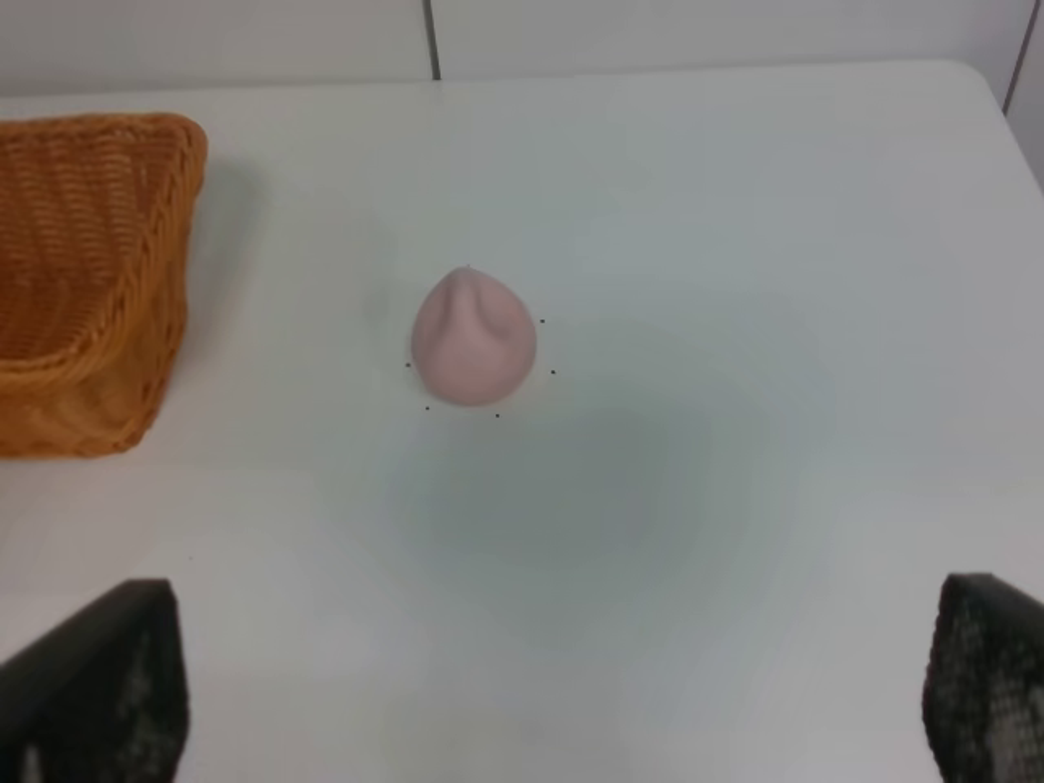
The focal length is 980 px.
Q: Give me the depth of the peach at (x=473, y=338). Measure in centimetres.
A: 48.1
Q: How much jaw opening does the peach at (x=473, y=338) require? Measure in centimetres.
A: 6.6
